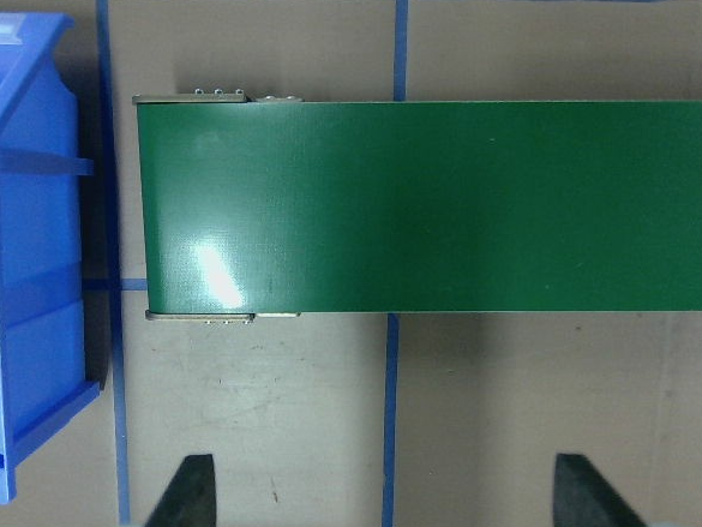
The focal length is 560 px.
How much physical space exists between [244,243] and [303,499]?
0.253m

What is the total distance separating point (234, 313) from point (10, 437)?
6.39 inches

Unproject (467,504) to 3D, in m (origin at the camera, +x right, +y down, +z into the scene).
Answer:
(0.106, 0.219, 0.505)

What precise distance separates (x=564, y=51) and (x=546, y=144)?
11.0 cm

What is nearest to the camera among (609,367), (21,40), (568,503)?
(568,503)

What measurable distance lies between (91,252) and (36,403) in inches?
5.19

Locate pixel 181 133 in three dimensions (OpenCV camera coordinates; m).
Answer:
(-0.119, -0.091, 0.392)

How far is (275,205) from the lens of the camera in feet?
1.312

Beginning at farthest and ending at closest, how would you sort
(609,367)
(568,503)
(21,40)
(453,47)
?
(609,367), (453,47), (21,40), (568,503)

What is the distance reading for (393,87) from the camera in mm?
454

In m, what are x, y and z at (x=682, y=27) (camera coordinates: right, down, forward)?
(0.267, -0.190, 0.449)

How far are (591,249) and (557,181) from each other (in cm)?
5.5

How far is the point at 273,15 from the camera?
1.462 feet

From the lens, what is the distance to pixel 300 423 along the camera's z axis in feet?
1.621

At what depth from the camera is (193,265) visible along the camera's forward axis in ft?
1.328

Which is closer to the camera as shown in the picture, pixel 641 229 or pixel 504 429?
pixel 641 229

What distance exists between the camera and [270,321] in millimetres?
482

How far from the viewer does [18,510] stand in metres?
0.505

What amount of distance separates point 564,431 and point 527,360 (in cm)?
7.5

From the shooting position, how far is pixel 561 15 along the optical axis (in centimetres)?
44.7

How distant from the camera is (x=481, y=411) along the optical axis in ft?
1.618

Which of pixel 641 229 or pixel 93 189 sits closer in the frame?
pixel 641 229

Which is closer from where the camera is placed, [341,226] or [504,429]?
[341,226]
